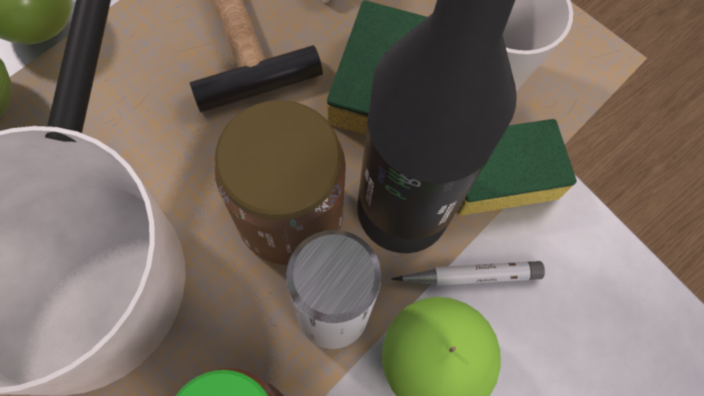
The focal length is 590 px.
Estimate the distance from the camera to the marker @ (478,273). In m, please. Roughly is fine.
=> 0.45 m.
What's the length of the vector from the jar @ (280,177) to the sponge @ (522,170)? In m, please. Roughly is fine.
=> 0.20 m.
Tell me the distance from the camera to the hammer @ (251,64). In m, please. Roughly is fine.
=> 0.50 m.
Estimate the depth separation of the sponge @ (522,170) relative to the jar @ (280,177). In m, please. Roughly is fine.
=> 0.10 m.
